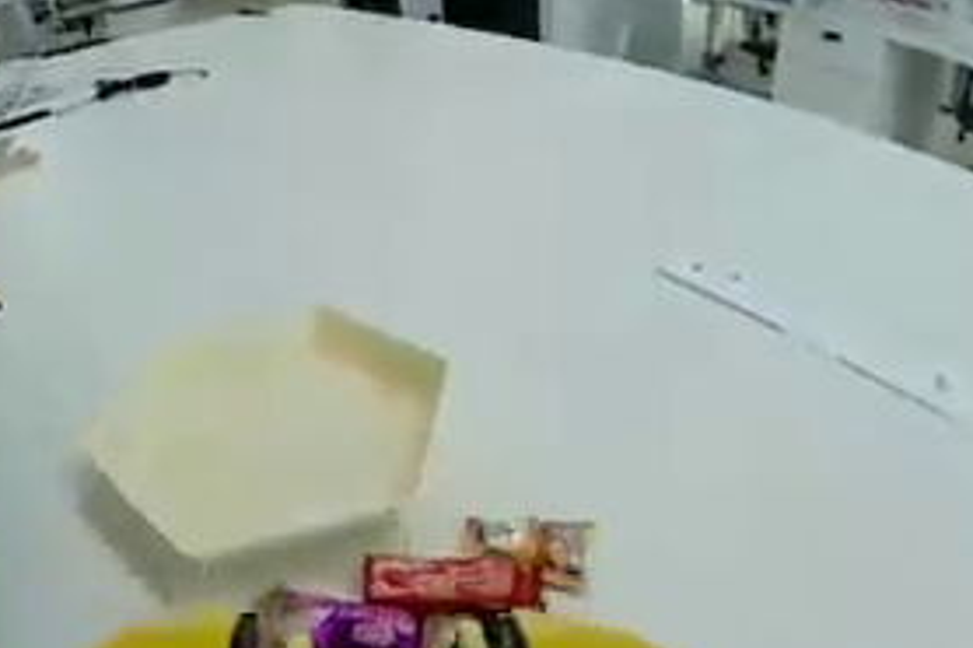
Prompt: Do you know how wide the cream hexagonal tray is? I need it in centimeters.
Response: I'd put it at 20.6 cm.

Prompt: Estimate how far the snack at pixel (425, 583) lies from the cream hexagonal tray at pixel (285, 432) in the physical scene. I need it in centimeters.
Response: The distance is about 14.7 cm.

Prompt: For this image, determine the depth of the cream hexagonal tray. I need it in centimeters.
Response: 43.8 cm or so.

